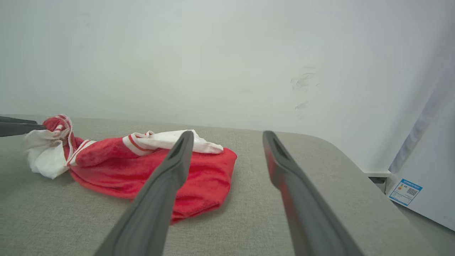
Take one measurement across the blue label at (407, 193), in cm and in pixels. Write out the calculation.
Physical span ≈ 7.5 cm
Endpoints: (397, 186), (413, 198)
Apparent span = sqrt((413 - 397)^2 + (198 - 186)^2) = 20 px
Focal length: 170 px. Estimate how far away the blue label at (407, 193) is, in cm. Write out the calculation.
Distance from the camera = focal length * physical span / apparent span = 170 * 7.5 / 20 = 63.8 cm
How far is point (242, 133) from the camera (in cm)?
46.9
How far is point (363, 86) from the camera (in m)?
0.647
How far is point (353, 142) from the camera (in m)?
0.756
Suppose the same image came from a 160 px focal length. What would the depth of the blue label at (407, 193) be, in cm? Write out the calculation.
Distance from the camera = focal length * physical span / apparent span = 160 * 7.5 / 20 = 60.0 cm
